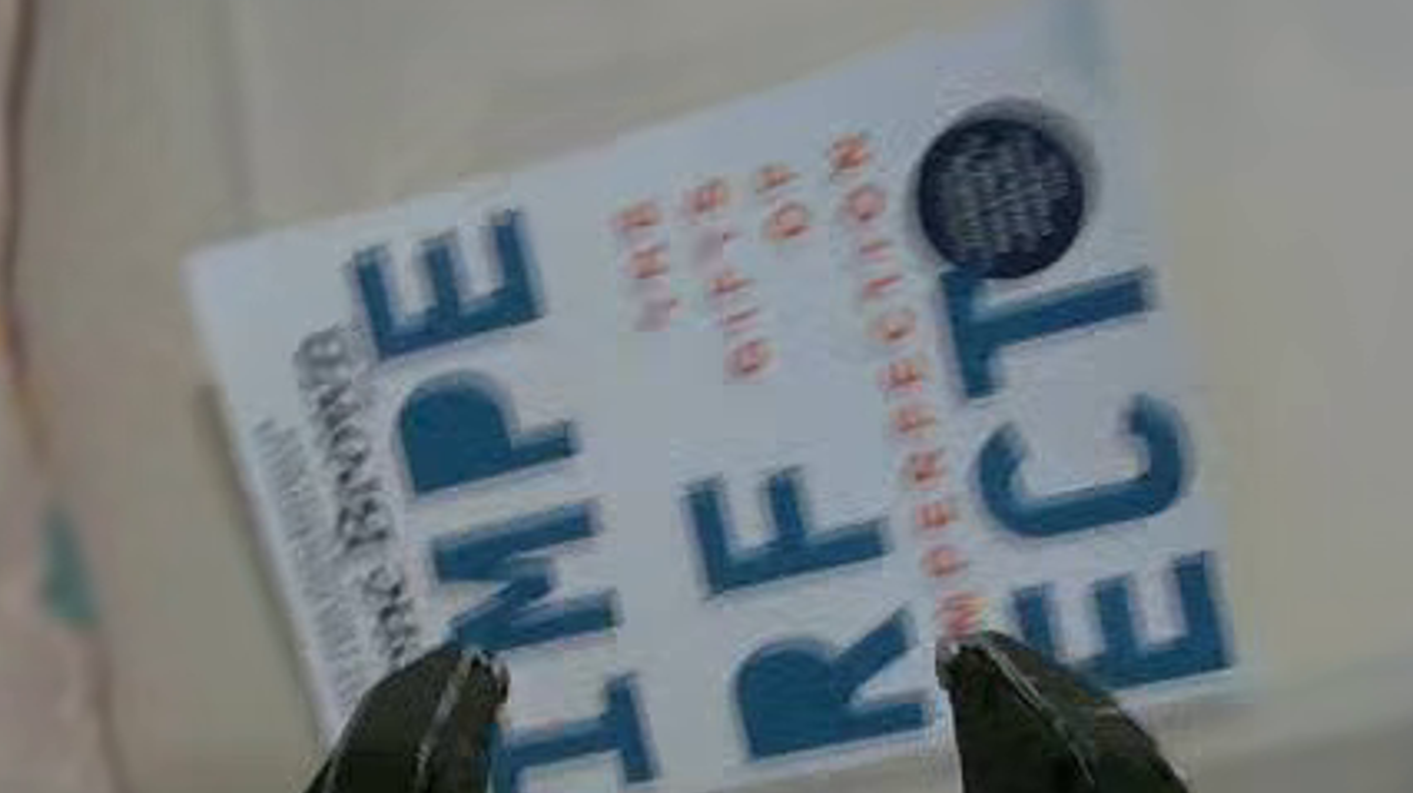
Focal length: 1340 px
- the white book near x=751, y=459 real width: 146 millimetres
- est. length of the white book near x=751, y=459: 204 millimetres
